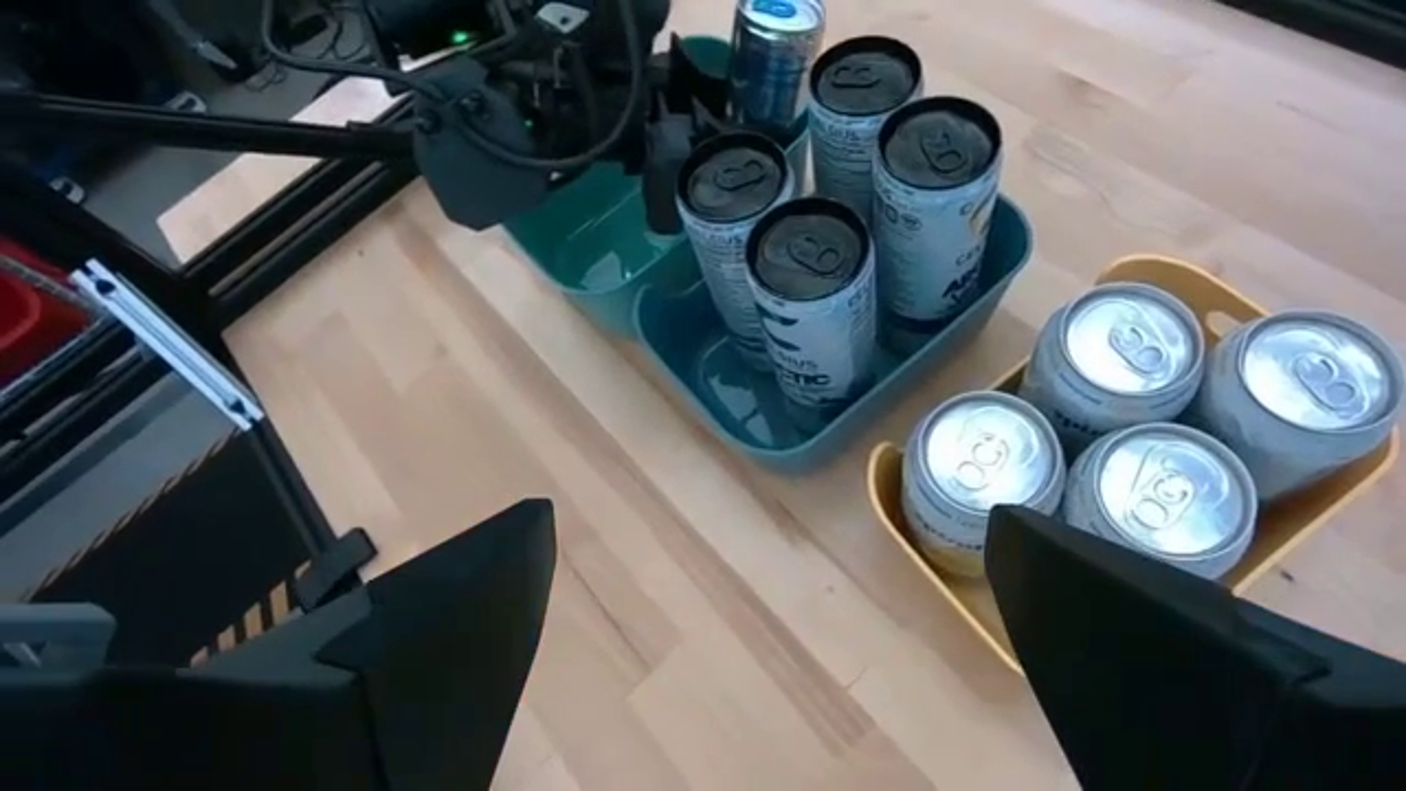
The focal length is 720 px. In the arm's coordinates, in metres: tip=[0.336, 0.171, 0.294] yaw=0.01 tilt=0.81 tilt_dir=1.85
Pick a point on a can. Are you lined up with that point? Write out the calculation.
Can: at (1297, 405)
Where the gripper would land if it went straight down: (880, 659)
Gap right in the image ≈ 0.171 m
Gap up in the image ≈ 0.080 m
Image right, in the arm's axes = (cos(yaw), sin(yaw)) = (cos(0.01), sin(0.01)) = (1.000, 0.010)
Image up, in the arm's axes = (-sin(yaw), cos(yaw)) = (-0.010, 1.000)
Move = gap right × image right + gap up × image up = 0.171 × (1.000, 0.010) + 0.080 × (-0.010, 1.000) = (0.170, 0.082) m
Goal = tip + move = (0.336, 0.171) + (0.170, 0.082) = (0.506, 0.253) m
Distance to move = √(0.170² + 0.082²) = 0.189 m
Lined up (within 0.02 m)? 0.189 ≥ 0.02, so no
